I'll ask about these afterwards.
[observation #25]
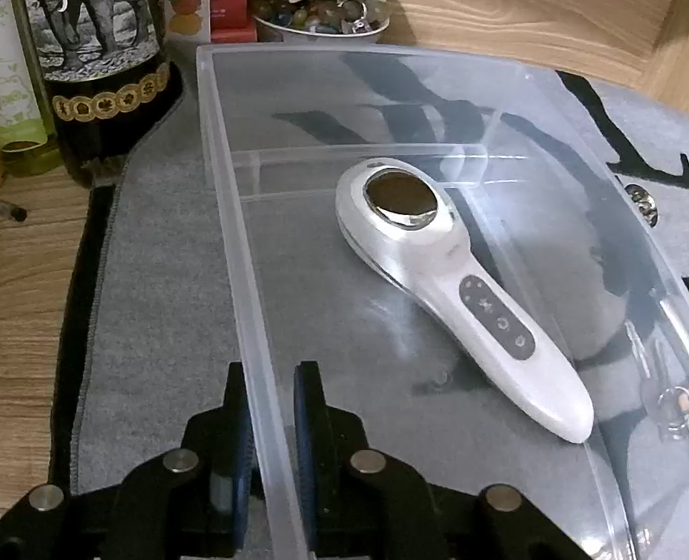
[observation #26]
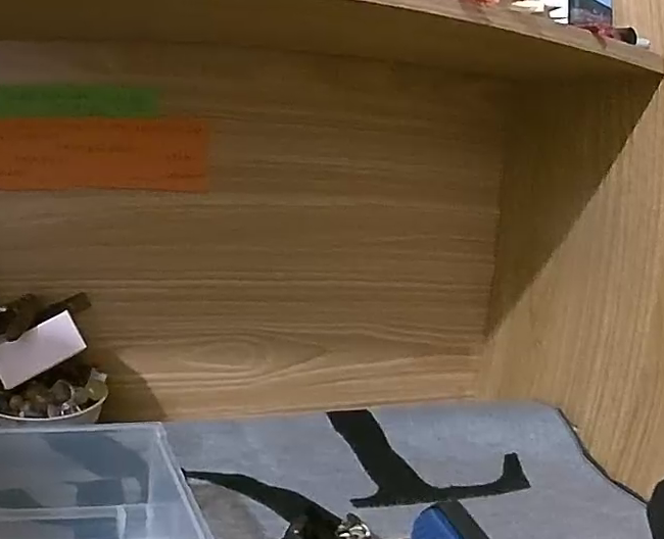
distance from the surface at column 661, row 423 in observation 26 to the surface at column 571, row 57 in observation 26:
29 cm.
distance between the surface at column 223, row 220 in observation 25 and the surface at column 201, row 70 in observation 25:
8 cm.
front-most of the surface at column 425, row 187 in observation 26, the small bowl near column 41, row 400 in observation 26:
The small bowl near column 41, row 400 in observation 26.
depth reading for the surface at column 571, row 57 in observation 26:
45 cm.
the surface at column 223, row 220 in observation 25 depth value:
11 cm.
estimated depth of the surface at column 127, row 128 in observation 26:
50 cm.
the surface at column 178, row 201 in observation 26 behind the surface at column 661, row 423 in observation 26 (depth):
7 cm.
